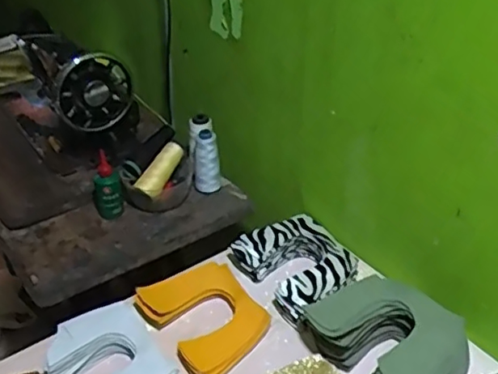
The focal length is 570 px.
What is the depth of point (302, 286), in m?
0.785
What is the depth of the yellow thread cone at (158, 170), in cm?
97.0
